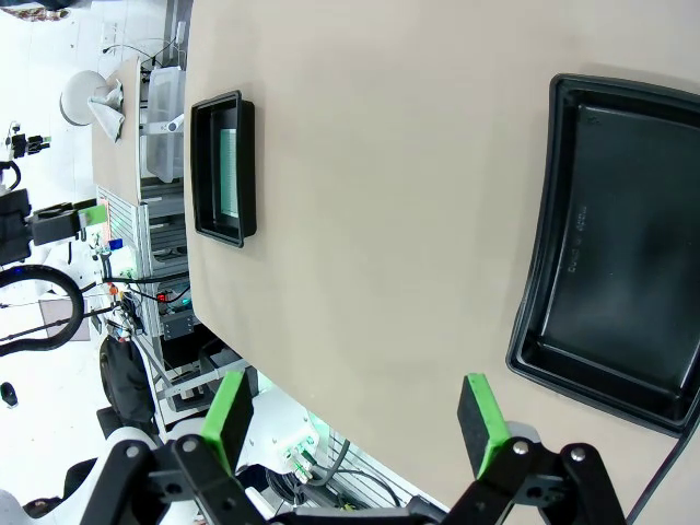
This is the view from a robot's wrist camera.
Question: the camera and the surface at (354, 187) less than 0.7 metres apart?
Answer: yep

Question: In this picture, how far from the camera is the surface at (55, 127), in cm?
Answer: approximately 219.6 centimetres

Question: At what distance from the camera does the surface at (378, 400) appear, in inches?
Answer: approximately 15.3 inches

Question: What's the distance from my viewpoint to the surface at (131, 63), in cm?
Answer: approximately 123.2 centimetres

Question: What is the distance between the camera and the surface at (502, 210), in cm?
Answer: approximately 25.9 centimetres

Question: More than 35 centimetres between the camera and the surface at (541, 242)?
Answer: nope

